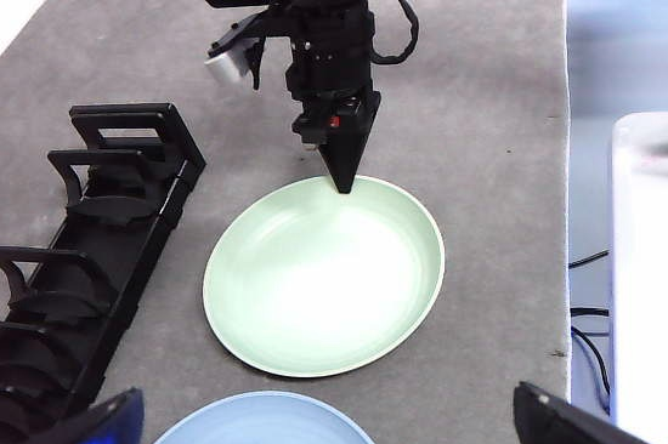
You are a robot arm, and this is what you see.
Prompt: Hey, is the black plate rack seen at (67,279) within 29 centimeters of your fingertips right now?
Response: Nope.

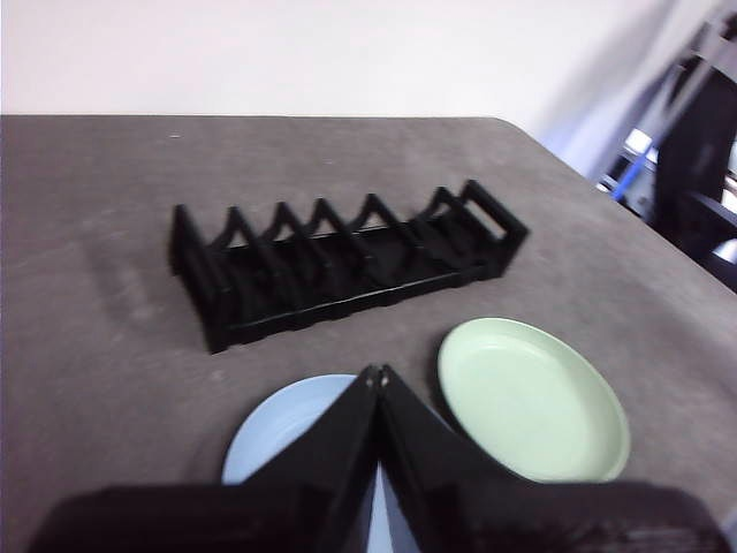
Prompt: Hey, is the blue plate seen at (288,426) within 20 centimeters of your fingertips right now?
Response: Nope.

